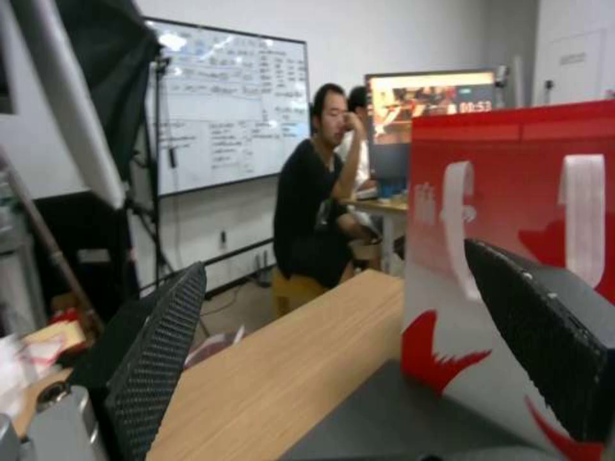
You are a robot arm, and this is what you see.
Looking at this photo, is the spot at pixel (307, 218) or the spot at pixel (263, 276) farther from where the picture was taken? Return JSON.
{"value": "spot at pixel (263, 276)"}
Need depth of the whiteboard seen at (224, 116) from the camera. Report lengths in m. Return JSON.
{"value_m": 2.5}
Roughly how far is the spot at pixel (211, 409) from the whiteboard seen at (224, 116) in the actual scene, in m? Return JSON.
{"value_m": 2.2}
